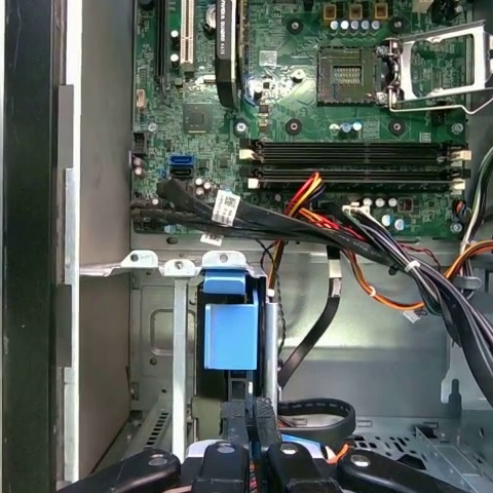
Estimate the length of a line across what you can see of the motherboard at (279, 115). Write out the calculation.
Real size ≈ 24.3 cm
Edge pixels: (133, 113), (465, 119)
Apparent size = sqrt((465 - 133)^2 + (119 - 113)^2) = 332 px
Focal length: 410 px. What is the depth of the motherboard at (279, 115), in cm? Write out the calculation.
Depth = focal length * real size / apparent size = 410 * 24.3 / 332 = 30.0 cm
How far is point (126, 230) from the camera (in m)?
0.30
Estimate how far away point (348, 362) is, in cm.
31.6
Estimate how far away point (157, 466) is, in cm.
9.8
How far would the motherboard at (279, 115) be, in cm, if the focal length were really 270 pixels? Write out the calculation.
Depth = focal length * real size / apparent size = 270 * 24.3 / 332 = 19.8 cm
